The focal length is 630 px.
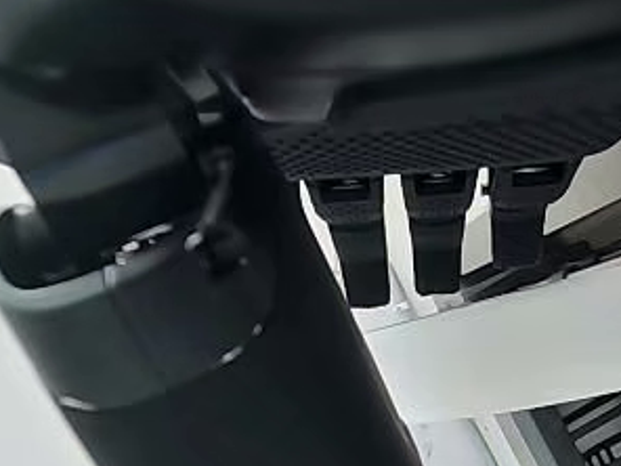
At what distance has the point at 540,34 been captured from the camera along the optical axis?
52mm

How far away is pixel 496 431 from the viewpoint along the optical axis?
0.469 m

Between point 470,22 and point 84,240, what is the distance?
3.6 cm

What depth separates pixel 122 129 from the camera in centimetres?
5.5

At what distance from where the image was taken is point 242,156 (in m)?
0.061

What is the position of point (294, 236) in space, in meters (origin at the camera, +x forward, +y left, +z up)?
(0.063, 0.002, 0.000)

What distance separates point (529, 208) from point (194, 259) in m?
0.108

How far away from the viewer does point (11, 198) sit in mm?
528

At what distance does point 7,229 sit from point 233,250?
0.019 metres

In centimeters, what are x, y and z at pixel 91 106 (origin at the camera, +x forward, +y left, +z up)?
(5.5, 1.7, 1.0)

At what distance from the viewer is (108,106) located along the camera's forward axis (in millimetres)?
55

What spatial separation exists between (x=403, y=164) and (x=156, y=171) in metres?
0.056

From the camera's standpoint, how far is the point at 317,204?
0.152 meters

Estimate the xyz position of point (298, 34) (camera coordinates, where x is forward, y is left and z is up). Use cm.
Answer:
(5.1, 0.1, 1.4)

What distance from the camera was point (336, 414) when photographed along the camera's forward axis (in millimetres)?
62

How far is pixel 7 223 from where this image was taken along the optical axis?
5.7 centimetres

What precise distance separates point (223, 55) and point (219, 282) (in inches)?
0.72
